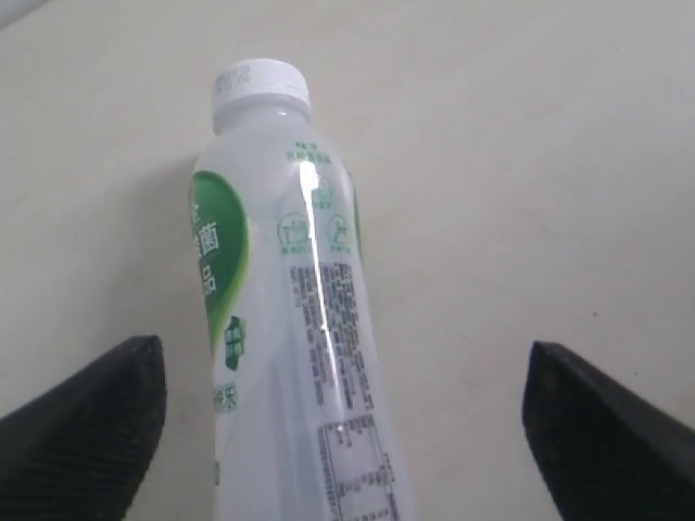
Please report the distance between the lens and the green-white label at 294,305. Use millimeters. 168 mm
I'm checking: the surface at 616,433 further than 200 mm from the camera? No
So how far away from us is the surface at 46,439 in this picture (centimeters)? 7.5 cm
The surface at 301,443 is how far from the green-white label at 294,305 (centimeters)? 4.0 cm
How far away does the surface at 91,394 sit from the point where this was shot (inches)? 3.5 in
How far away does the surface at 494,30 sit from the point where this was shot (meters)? 0.262 m
